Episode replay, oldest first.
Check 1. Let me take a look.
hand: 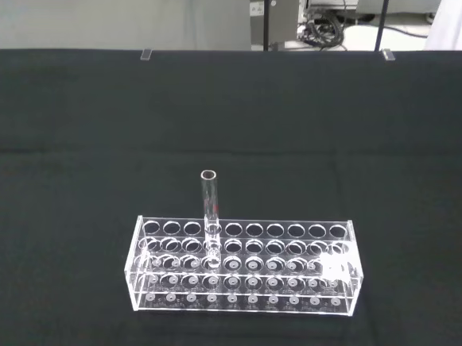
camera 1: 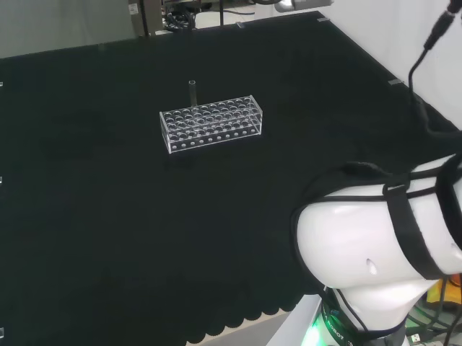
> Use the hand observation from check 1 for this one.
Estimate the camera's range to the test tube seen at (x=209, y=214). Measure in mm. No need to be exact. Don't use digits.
Five hundred thirty-five millimetres.
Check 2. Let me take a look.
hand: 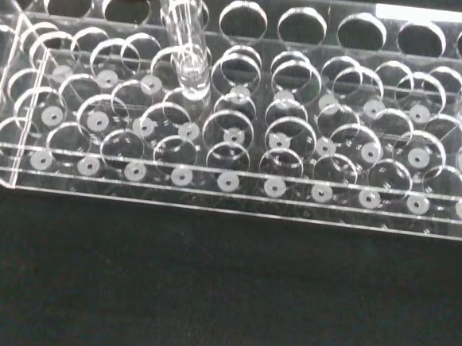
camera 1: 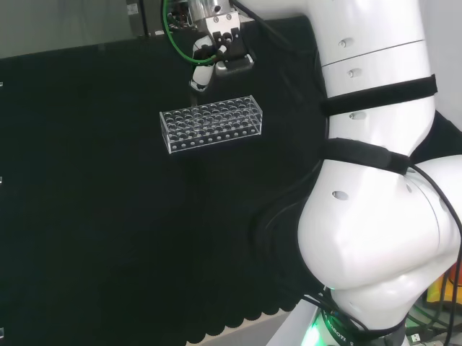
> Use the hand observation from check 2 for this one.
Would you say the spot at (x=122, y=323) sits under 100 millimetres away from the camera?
No.
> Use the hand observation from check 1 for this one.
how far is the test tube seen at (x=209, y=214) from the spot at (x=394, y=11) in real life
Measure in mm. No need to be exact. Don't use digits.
Two thousand four hundred four millimetres.
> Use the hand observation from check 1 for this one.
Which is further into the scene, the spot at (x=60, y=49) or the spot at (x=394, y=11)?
The spot at (x=394, y=11).
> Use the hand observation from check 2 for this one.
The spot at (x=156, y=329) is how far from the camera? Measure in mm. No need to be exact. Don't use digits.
Two hundred thirty-one millimetres.
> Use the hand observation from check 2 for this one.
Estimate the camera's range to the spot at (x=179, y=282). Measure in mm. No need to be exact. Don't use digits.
Two hundred thirty-eight millimetres.
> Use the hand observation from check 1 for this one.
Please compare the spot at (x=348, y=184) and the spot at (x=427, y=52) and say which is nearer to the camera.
The spot at (x=348, y=184).
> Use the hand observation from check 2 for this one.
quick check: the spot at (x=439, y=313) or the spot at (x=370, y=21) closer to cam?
The spot at (x=370, y=21).
